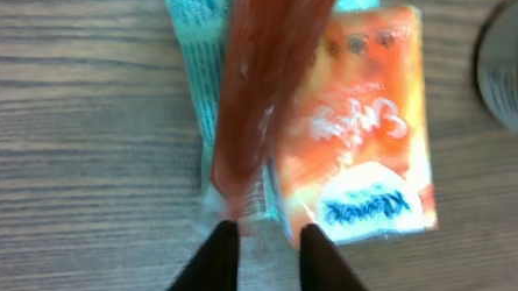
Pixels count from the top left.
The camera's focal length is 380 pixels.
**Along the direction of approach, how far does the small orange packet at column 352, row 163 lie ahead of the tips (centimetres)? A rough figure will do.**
3 centimetres

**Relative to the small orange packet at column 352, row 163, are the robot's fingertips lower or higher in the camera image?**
lower

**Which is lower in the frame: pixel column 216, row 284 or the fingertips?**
pixel column 216, row 284

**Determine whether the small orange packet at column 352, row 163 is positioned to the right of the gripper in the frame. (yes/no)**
yes

